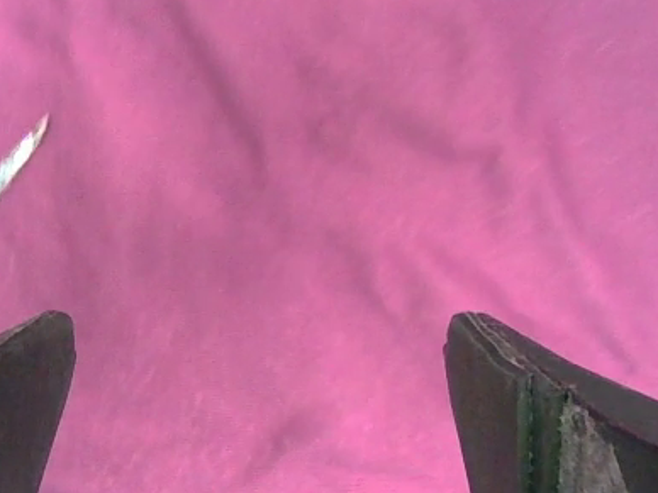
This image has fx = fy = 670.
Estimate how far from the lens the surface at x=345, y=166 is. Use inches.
That's 9.2 inches.
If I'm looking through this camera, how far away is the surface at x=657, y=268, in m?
It's 0.254 meters away.
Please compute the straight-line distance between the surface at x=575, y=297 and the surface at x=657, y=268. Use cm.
3.2 centimeters
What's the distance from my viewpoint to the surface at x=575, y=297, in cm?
25.5 centimeters, roughly.
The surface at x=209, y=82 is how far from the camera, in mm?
I'd estimate 220 millimeters.
